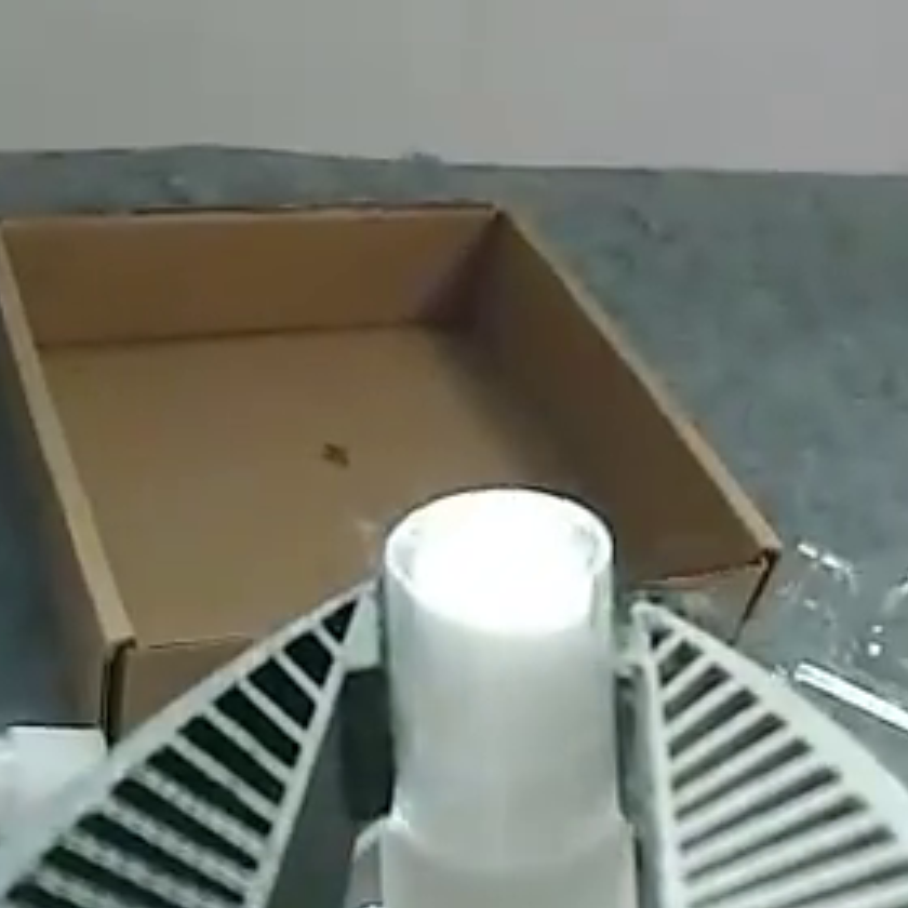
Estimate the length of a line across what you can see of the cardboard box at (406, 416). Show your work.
Real size ~ 17.5 cm
Edge pixels: (36, 480), (646, 375)
Apparent size = sqrt((646 - 36)**2 + (480 - 375)**2) = 619 px
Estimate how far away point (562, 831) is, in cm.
13.0
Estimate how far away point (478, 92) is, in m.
0.599
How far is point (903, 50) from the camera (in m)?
0.634
